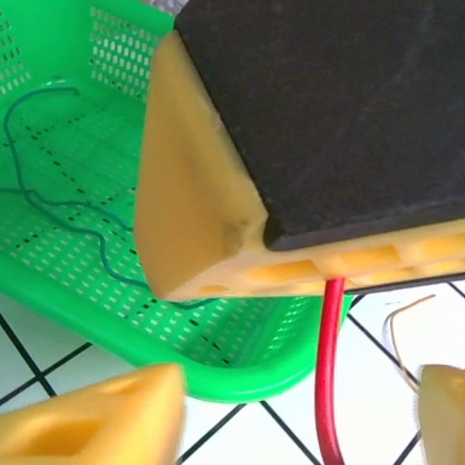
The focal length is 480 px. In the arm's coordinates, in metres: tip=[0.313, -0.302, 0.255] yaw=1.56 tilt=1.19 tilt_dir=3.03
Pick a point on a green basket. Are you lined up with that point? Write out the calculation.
Green basket: pixel (18, 52)
Going straight down, the gripper lands at: (300, 386)
Offset right in the image ~ -0.211 m
Offset up in the image ~ 0.351 m
Image right, in the arm's axes = (cos(yaw), sin(yaw)) = (cos(1.56), sin(1.56)) = (0.011, 1.000)
Image up, in the arm's axes = (-sin(yaw), cos(yaw)) = (-1.000, 0.011)
Move = offset right * image right + offset up * image up = -0.211 * (0.011, 1.000) + 0.351 * (-1.000, 0.011) = (-0.353, -0.207) m
New position = tip + move = (0.313, -0.302) + (-0.353, -0.207) = (-0.040, -0.509) m
Length of the move = sqrt((-0.353)**2 + (-0.207)**2) = 0.409 m
Lined up (within 0.02 m)? 0.409 >= 0.02, so no
